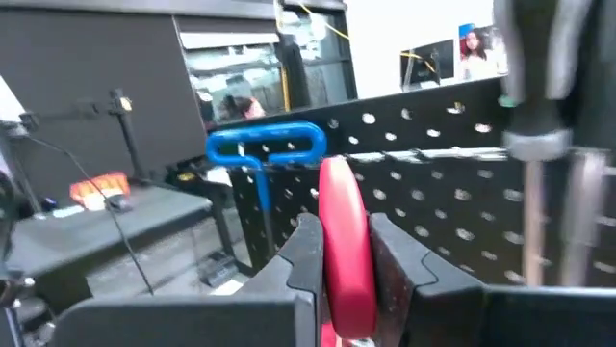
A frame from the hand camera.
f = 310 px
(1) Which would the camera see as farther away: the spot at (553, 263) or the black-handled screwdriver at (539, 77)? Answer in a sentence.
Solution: Of the spot at (553, 263) and the black-handled screwdriver at (539, 77), the one with the larger depth is the spot at (553, 263).
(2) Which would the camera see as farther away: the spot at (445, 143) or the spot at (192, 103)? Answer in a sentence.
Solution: Of the spot at (445, 143) and the spot at (192, 103), the one with the larger depth is the spot at (192, 103).
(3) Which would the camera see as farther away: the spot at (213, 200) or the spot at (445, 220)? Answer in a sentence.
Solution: Of the spot at (213, 200) and the spot at (445, 220), the one with the larger depth is the spot at (213, 200).
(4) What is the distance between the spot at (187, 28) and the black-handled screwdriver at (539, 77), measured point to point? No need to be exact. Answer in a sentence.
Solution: The straight-line distance between the spot at (187, 28) and the black-handled screwdriver at (539, 77) is 3.8 metres.
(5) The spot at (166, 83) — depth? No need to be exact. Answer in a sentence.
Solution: The camera is separated from the spot at (166, 83) by 3.0 metres.
